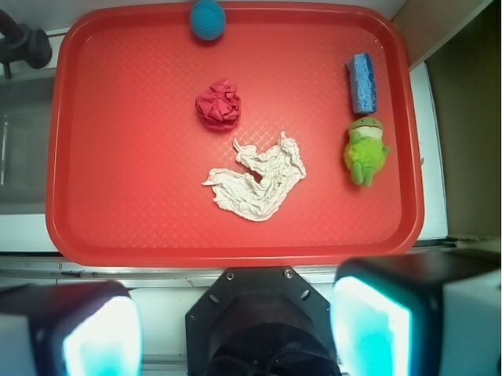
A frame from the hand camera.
**Question:** Is the green plush toy at (366, 150) farther from the right or left edge of the photo?
**Answer:** left

**Question:** Turning the photo upside down by flipping it top to bottom, on which side would the green plush toy at (366, 150) appear, left or right?
**Answer:** right

**Question:** Is the light blue sponge at (361, 82) closest to the left or right edge of the photo?
**Answer:** right

**Question:** To push the crumpled white tissue at (271, 192) away from the light blue sponge at (361, 82), should I put my hand on the left or right side of the crumpled white tissue at (271, 192), as seen from the camera?
**Answer:** right

**Question:** Reading the photo right to left like a line of Arabic text, do you come to the red tray at (118, 220) before or after the photo's centre?
**Answer:** after

